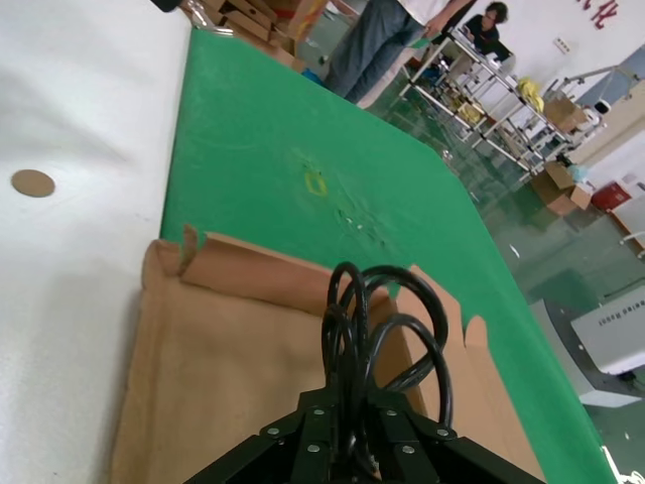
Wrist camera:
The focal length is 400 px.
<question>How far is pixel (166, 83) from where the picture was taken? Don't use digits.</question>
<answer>Eighteen inches</answer>
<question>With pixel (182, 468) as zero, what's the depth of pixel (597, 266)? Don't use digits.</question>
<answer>One hundred sixty-two inches</answer>
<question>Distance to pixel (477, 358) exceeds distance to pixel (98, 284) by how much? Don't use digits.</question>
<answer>Eight inches</answer>
